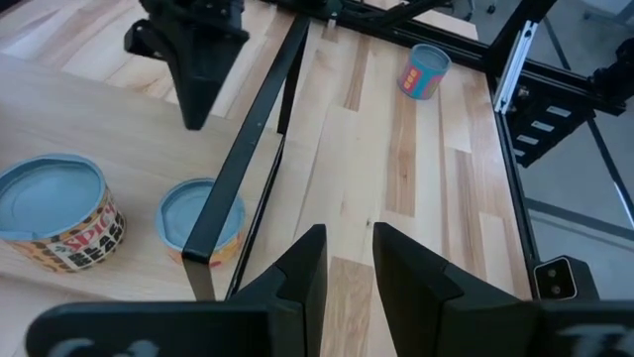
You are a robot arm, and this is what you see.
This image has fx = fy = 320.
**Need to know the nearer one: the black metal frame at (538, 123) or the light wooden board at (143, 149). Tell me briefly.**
The light wooden board, it seems.

